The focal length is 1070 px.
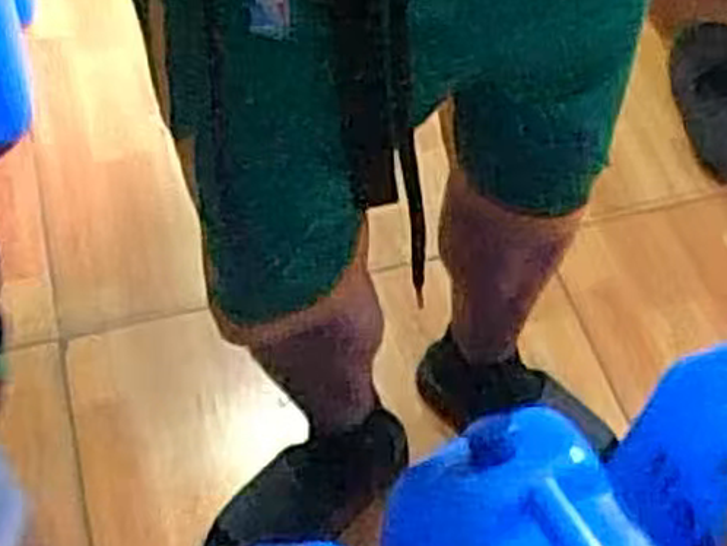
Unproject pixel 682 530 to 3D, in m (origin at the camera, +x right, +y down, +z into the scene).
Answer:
(0.238, 0.192, 0.806)

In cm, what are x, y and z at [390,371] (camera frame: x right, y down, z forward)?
(3.0, 11.1, 121.3)

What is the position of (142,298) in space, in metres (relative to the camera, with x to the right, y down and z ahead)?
(-0.255, 0.029, 1.236)

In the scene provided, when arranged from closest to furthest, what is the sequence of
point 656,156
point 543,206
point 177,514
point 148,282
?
1. point 543,206
2. point 177,514
3. point 148,282
4. point 656,156

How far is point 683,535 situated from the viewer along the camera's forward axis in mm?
804

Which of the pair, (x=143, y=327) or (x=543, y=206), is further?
(x=143, y=327)

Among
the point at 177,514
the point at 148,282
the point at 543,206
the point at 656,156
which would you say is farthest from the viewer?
the point at 656,156

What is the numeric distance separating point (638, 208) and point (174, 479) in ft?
2.231

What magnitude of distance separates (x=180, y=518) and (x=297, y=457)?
0.475 feet

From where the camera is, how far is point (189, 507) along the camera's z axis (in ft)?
3.678

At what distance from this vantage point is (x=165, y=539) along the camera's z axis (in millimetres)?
1098

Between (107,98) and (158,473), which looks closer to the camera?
(158,473)

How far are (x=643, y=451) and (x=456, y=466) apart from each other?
17.7 cm

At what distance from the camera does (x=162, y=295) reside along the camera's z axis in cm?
124.5

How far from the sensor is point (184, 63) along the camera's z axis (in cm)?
65.5

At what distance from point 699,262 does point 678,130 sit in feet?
0.682

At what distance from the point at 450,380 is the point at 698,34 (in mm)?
698

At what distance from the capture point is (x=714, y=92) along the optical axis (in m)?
1.500

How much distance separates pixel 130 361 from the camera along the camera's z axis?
1.189 m

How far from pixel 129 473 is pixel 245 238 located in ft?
1.632

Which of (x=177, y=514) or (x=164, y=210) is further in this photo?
(x=164, y=210)

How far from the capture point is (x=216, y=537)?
108.0 cm

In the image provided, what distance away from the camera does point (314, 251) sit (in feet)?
2.440
